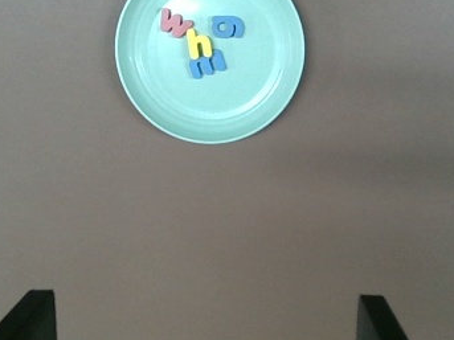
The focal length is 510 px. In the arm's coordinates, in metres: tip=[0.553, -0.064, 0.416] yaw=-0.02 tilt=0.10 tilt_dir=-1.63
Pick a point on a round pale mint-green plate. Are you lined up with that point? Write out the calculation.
Round pale mint-green plate: pixel (225, 106)
Going straight down, the gripper lands at: (231, 110)
Offset right in the picture ~ -0.006 m
Offset up in the picture ~ 0.006 m
Picture right, in the arm's axes = (cos(yaw), sin(yaw)) = (cos(-0.02), sin(-0.02)) = (1.000, -0.020)
Picture up, in the arm's axes = (-sin(yaw), cos(yaw)) = (0.020, 1.000)
Move = offset right * picture right + offset up * picture up = -0.006 * (1.000, -0.020) + 0.006 * (0.020, 1.000) = (-0.006, 0.006) m
Goal = tip + move = (0.553, -0.064) + (-0.006, 0.006) = (0.547, -0.058) m
Length of the move = sqrt((-0.006)**2 + 0.006**2) = 0.008 m
Lined up (within 0.02 m)? 0.008 < 0.02, so yes
